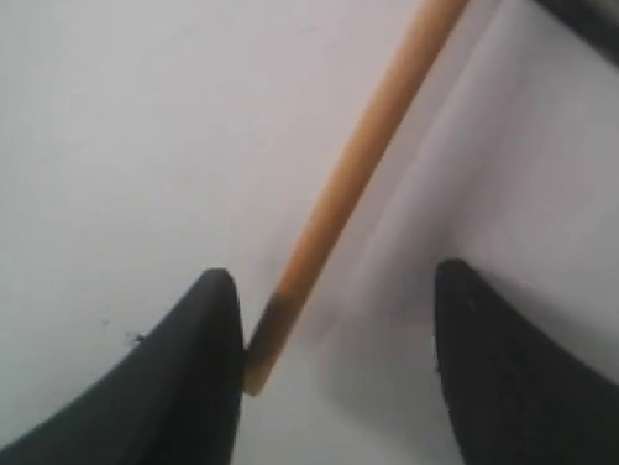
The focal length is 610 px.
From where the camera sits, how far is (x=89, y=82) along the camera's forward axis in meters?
0.144

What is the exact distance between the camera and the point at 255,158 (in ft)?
0.457

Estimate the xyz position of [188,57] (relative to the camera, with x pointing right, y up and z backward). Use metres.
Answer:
(-0.027, 0.039, -0.136)

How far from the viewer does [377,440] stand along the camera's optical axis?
6.05 inches

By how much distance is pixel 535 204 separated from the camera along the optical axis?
12.6 cm

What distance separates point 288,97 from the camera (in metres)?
0.133

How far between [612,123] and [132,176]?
10.7cm

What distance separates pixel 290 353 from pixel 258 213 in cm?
3.6

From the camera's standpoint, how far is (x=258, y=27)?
0.426 ft

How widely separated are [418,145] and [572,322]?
50mm

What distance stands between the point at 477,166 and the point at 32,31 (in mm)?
108

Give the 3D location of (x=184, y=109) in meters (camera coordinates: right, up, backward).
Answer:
(-0.029, 0.028, -0.140)

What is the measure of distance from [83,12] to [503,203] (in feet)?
0.340

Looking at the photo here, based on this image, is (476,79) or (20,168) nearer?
(476,79)

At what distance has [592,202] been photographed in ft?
0.404

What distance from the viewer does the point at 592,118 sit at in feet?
0.388

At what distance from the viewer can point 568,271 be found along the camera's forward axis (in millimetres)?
129

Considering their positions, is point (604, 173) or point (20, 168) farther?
point (20, 168)

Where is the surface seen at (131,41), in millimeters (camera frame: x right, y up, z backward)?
(-41, 44, -138)
